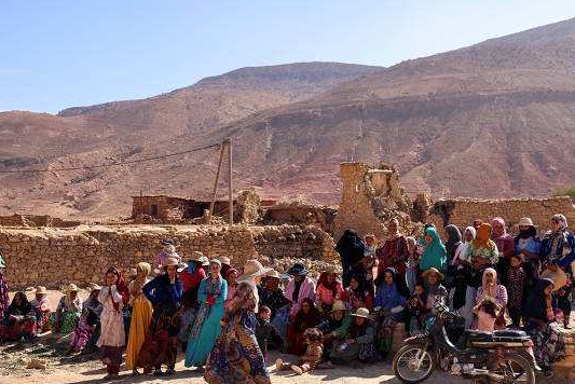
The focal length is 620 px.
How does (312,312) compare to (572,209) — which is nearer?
(312,312)

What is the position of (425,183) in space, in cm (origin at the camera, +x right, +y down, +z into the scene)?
(1245, -73, 5661)

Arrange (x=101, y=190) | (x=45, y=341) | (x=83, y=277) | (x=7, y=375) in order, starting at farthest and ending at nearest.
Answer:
(x=101, y=190), (x=83, y=277), (x=45, y=341), (x=7, y=375)

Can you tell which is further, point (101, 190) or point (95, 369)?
point (101, 190)

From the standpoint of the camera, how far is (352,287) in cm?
867

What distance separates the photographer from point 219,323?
727cm

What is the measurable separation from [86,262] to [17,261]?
4.42 feet

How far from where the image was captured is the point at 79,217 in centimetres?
5014

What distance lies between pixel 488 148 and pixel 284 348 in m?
60.1

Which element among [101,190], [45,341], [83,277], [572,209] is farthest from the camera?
[101,190]

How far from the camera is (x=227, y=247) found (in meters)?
14.8

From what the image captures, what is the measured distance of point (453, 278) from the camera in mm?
8246

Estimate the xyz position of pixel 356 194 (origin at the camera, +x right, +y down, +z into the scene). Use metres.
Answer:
(2.23, 0.09, 20.30)

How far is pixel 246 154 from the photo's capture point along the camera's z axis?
74308 mm

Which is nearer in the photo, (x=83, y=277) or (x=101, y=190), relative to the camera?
(x=83, y=277)

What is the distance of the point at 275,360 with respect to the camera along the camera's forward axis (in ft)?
26.4

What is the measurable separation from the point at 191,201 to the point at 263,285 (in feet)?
69.5

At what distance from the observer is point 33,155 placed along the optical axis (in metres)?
73.4

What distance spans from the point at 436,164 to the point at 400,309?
182ft

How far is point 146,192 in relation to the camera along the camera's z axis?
61.0 m

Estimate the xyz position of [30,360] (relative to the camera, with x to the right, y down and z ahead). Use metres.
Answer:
(-3.22, 2.12, 7.76)

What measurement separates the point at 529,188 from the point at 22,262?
5221cm

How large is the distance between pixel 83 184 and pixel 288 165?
2198 centimetres
